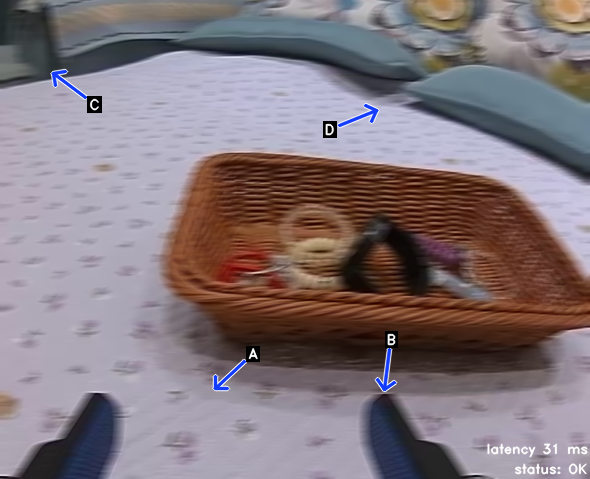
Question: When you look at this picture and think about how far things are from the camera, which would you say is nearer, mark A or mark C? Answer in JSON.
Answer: {"value": "mark A"}

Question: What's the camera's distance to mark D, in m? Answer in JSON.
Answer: {"value_m": 0.768}

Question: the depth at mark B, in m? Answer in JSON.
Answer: {"value_m": 0.245}

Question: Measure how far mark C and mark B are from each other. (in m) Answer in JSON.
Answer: {"value_m": 1.153}

